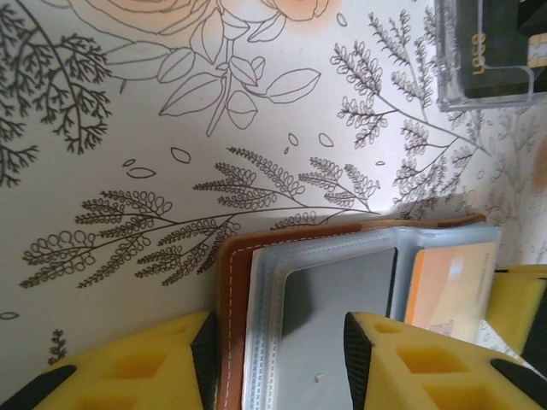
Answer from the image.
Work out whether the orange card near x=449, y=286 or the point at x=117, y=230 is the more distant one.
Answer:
the orange card near x=449, y=286
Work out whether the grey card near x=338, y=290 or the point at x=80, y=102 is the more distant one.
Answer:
the grey card near x=338, y=290
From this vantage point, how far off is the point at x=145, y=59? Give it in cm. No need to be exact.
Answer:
7 centimetres
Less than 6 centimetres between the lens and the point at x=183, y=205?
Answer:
no
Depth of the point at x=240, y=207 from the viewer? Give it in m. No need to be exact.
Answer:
0.09 metres
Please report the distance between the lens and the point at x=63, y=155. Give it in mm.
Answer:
68 millimetres
